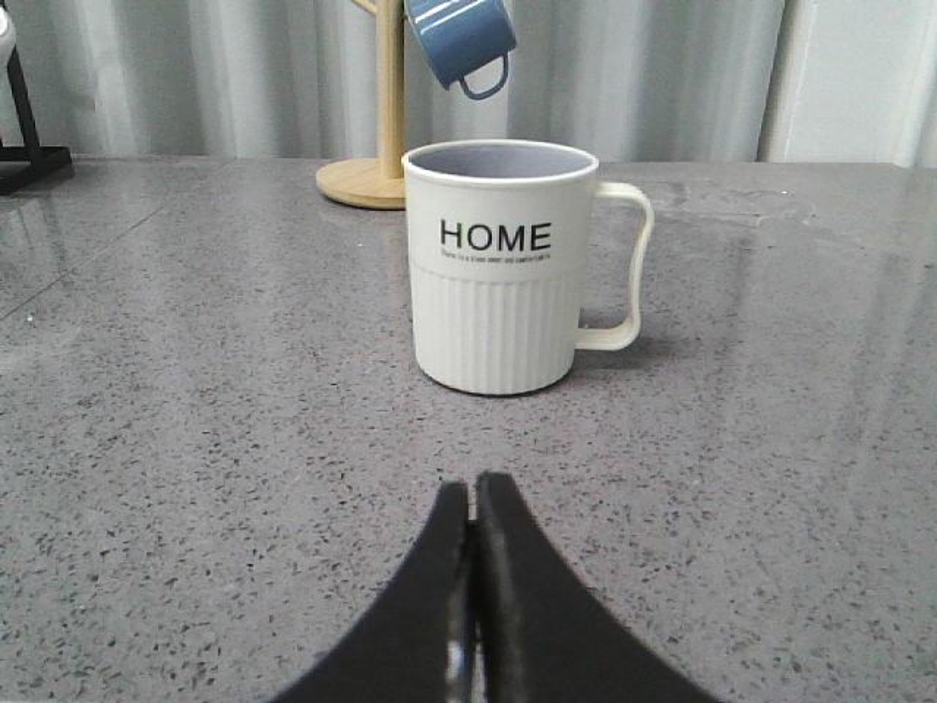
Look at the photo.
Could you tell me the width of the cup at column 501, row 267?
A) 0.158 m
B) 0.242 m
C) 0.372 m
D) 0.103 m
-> D)
